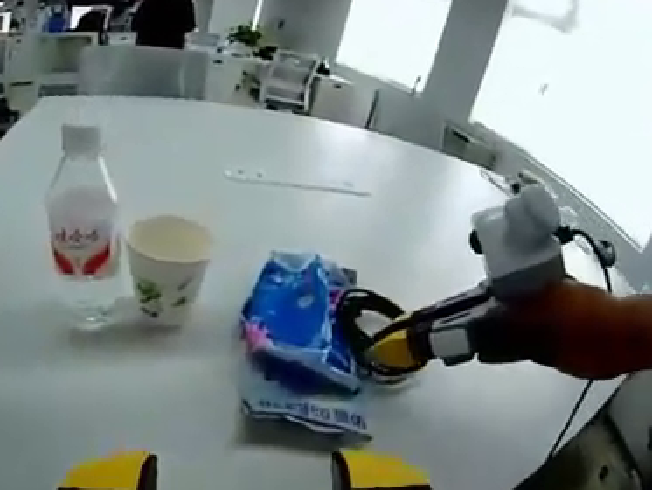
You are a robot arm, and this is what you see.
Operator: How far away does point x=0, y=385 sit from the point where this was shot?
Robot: 178 millimetres
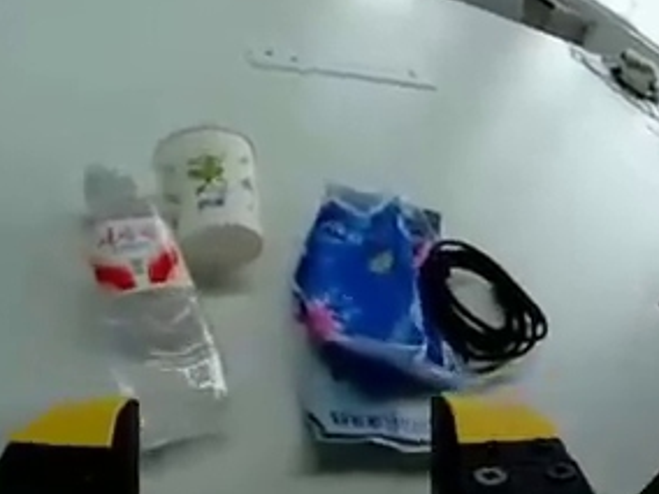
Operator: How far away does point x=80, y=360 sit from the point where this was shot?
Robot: 236 millimetres
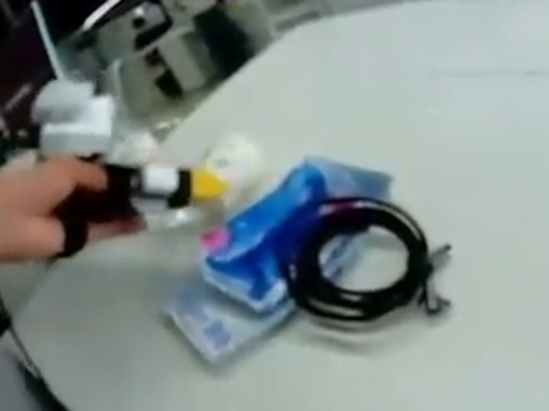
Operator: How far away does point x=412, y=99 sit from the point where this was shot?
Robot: 457 millimetres
